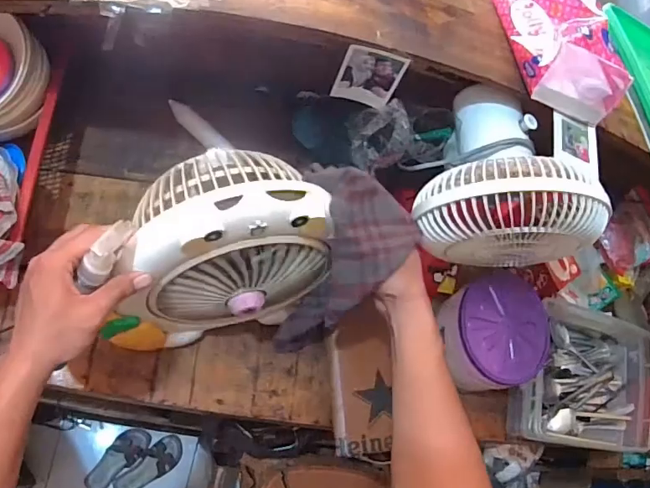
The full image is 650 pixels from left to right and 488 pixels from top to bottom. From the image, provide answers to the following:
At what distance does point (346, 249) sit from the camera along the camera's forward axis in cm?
45.6

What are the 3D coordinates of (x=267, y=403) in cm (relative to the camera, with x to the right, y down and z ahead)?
(-6.8, 19.7, 61.5)

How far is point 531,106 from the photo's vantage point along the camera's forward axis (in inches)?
20.71

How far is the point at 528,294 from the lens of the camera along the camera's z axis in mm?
648

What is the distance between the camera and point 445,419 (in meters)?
0.42

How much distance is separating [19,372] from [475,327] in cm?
49.8

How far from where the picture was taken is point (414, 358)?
456 mm

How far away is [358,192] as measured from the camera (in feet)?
1.51

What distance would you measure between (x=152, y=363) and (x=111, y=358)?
52 mm

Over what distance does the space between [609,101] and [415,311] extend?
1.055ft

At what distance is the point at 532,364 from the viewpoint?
62.3 centimetres

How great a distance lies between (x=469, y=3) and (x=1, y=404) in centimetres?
62.9

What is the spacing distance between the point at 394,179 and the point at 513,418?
0.38 m

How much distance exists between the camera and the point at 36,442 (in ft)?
4.20

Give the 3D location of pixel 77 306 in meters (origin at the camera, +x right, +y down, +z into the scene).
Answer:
(-0.197, 0.048, 0.378)

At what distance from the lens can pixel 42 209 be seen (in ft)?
2.06

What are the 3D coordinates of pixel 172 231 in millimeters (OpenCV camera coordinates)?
(-122, -11, 404)
